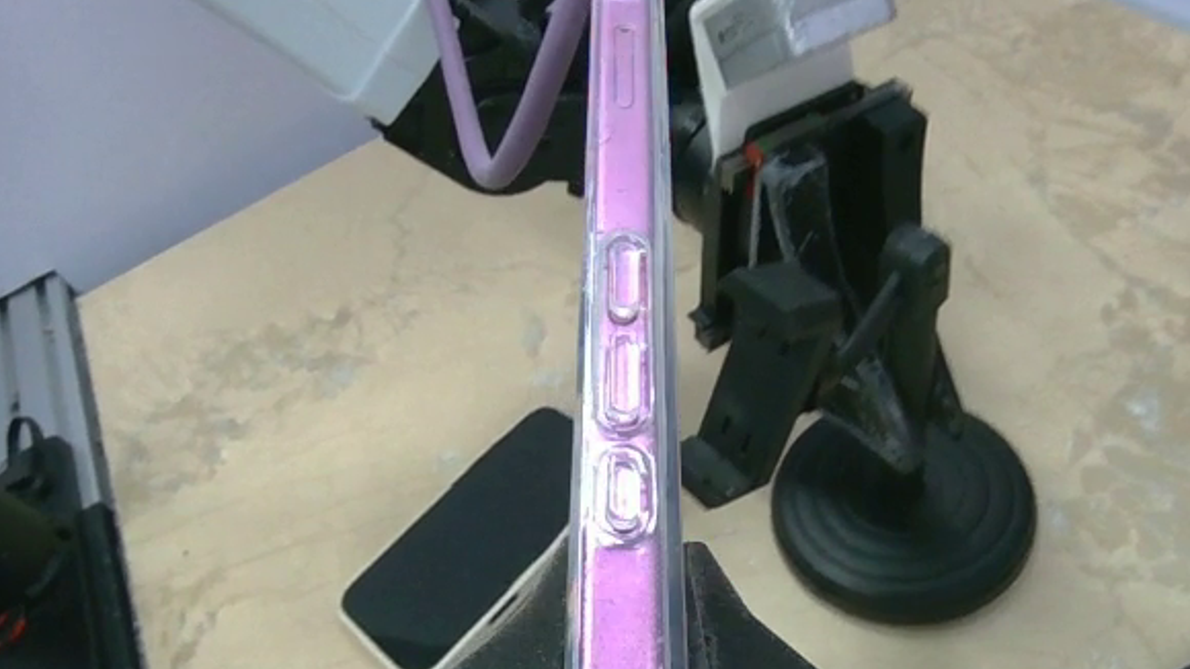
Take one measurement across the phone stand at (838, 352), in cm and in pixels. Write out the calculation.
Physical size ≈ 19.8 cm
Endpoints: (801, 113), (879, 618)
Apparent size = √((879 − 801)² + (618 − 113)²) = 511 px
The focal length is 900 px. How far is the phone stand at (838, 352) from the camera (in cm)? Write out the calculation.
Distance = focal length × physical size / apparent size = 900 × 19.8 / 511 = 34.9 cm
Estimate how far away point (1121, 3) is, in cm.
57.7
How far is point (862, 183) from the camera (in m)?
0.309
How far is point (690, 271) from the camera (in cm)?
52.1
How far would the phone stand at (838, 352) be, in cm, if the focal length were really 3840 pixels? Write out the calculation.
Distance = focal length × physical size / apparent size = 3840 × 19.8 / 511 = 148.8 cm
